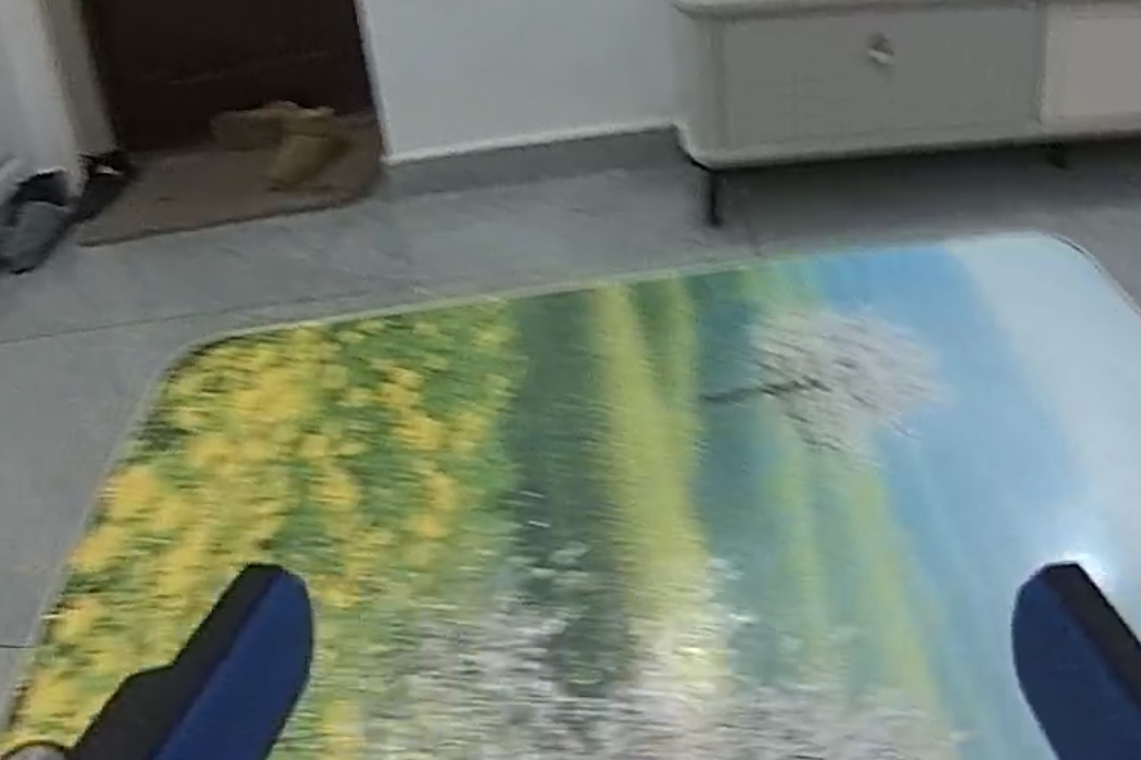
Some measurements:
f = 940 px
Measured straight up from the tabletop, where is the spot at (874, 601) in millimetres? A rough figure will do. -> It's 0mm up.
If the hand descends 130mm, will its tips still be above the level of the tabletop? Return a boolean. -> True
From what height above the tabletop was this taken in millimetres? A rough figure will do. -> It's 283mm up.
